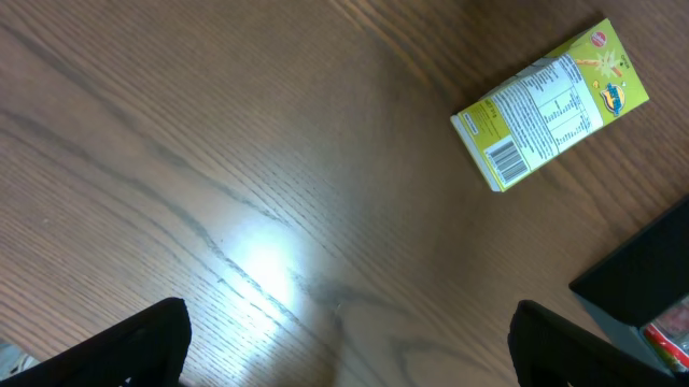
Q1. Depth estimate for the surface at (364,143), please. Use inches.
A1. 12.8

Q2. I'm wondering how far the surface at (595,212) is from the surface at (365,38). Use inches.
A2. 10.8

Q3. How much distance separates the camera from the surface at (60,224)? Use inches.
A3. 13.1

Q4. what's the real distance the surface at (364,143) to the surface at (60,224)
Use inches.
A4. 11.9

